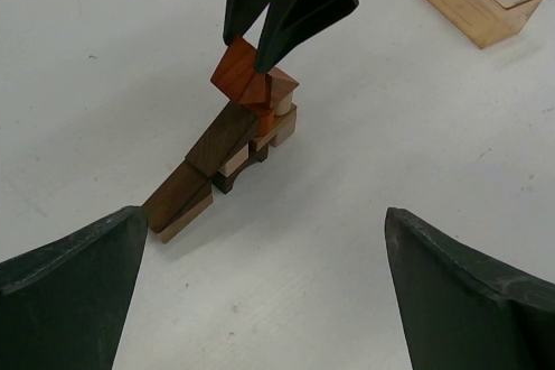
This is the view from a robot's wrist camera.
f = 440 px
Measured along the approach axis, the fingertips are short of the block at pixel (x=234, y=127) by 0.174 m.
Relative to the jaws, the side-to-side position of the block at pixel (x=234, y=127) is 0.033 m to the left.
